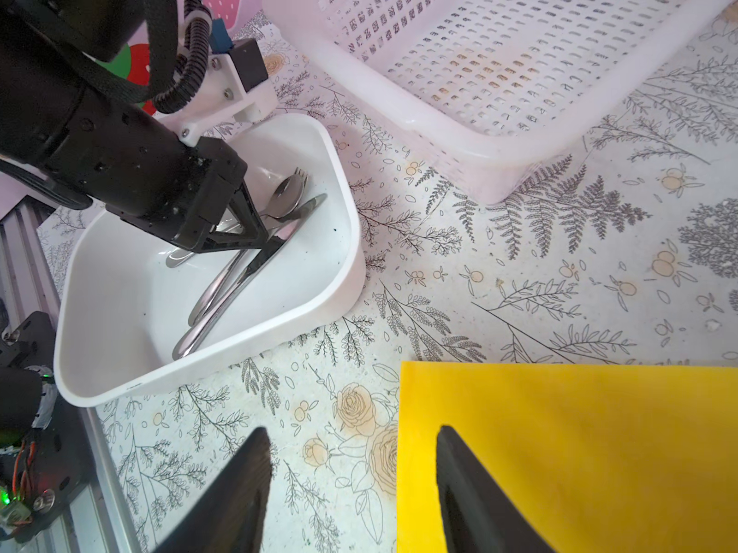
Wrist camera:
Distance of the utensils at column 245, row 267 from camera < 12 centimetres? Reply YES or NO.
NO.

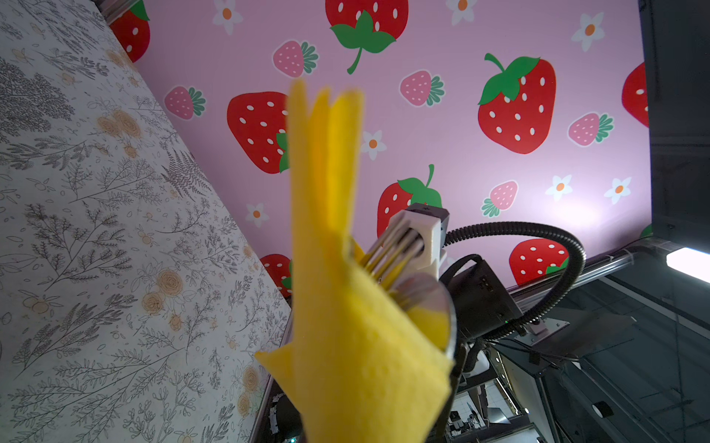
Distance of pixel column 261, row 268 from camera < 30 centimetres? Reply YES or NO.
NO.

